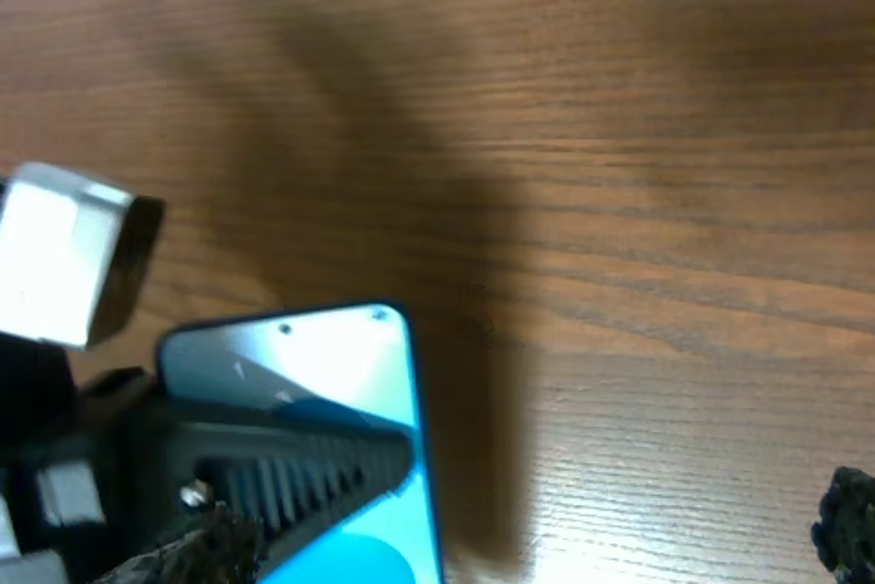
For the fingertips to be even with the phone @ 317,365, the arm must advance 9 cm.
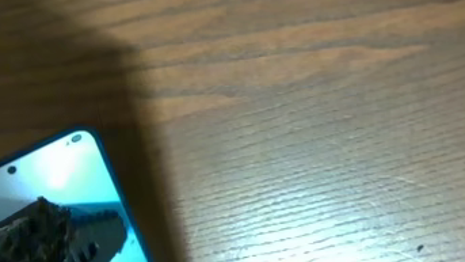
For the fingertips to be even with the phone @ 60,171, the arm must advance 9 cm.
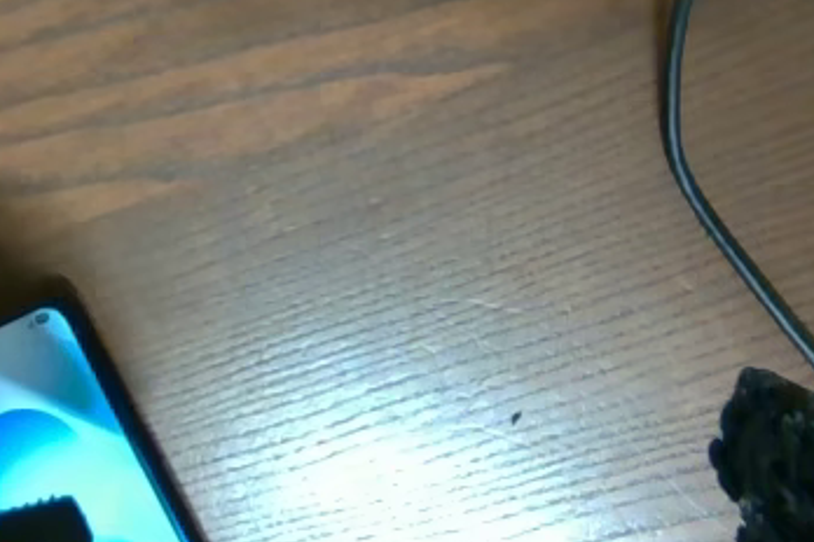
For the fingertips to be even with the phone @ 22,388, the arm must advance 12 cm.
